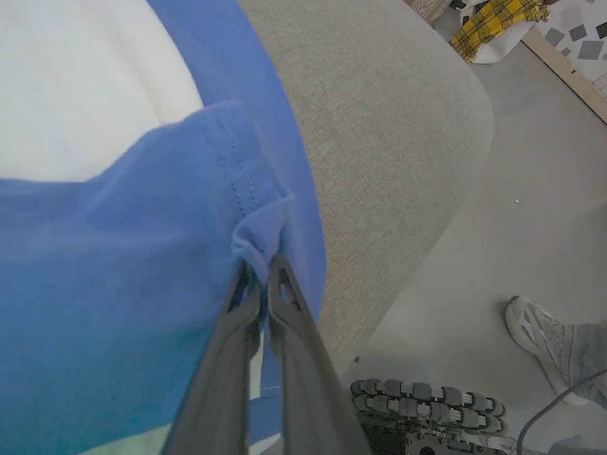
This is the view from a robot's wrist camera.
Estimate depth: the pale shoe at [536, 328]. approx. 96.7 cm
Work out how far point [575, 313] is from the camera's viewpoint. approx. 108.1 cm
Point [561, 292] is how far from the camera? approx. 108.1 cm
